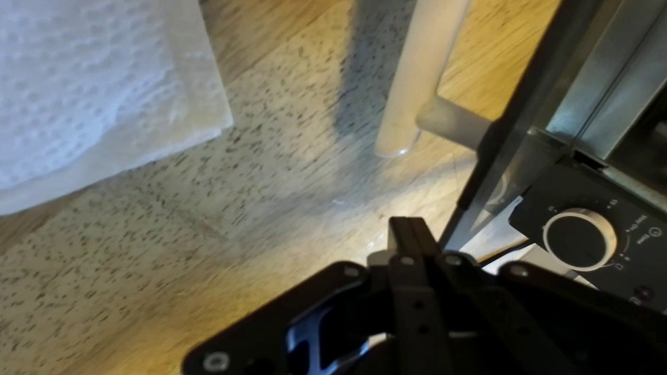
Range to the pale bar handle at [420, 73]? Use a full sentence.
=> From the viewpoint of this photo, the pale bar handle at [420, 73] is 0.123 meters away.
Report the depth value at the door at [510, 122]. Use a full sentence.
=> Measured from the camera, the door at [510, 122] is 0.111 meters away.
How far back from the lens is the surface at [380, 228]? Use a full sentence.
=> Seen from the camera, the surface at [380, 228] lies at a depth of 0.252 meters.
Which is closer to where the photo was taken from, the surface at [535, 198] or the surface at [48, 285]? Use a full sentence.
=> Of the surface at [48, 285] and the surface at [535, 198], the one nearer the lens is the surface at [48, 285].
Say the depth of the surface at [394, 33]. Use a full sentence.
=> The z-distance from the camera to the surface at [394, 33] is 0.156 meters.
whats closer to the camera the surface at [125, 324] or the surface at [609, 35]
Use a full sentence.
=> Of the surface at [125, 324] and the surface at [609, 35], the shallower in depth is the surface at [125, 324].
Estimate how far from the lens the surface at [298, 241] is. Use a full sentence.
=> The surface at [298, 241] lies at roughly 0.214 meters from the camera.
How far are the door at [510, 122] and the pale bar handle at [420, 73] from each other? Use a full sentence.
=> distance from the door at [510, 122] to the pale bar handle at [420, 73] is roughly 0.031 meters
